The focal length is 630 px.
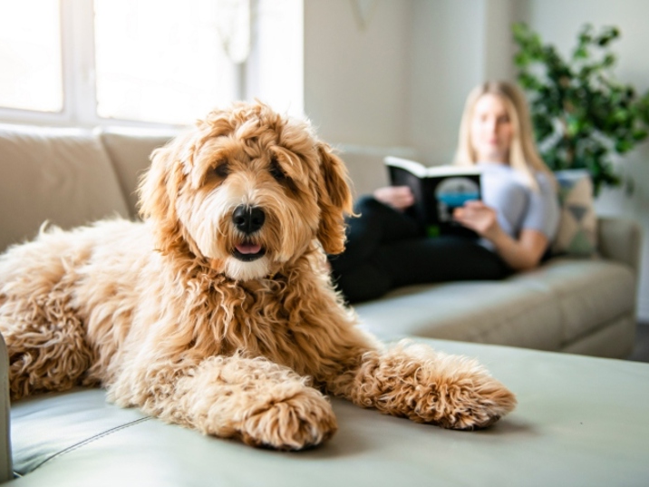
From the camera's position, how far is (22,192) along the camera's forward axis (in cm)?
200

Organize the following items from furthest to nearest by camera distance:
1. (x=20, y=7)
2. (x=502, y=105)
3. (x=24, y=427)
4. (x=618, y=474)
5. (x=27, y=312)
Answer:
(x=502, y=105) → (x=20, y=7) → (x=27, y=312) → (x=24, y=427) → (x=618, y=474)

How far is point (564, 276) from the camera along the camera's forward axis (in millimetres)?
3275

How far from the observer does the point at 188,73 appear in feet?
12.5

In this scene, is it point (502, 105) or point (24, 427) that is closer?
point (24, 427)

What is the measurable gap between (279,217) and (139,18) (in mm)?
2525

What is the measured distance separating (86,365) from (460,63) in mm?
4237

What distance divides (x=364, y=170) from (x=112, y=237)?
2.16m

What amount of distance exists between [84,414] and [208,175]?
57 cm

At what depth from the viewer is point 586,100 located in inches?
184

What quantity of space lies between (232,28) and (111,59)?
88cm

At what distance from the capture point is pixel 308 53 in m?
4.03

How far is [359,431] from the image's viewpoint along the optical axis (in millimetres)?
1205

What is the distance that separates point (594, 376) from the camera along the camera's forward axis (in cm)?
156

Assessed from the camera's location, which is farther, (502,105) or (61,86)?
(502,105)

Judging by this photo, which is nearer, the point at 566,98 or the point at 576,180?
the point at 576,180

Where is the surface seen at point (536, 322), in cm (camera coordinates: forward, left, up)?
(273, -91, -34)

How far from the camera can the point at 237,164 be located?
1405 millimetres

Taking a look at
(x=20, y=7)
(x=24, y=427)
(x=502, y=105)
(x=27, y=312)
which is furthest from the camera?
(x=502, y=105)

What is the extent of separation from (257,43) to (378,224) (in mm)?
2021

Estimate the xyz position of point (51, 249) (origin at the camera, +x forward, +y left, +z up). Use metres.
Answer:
(1.75, 0.76, -0.02)

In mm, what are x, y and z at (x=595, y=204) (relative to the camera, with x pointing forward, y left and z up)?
(5286, -2243, 323)

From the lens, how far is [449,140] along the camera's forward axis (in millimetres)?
5285
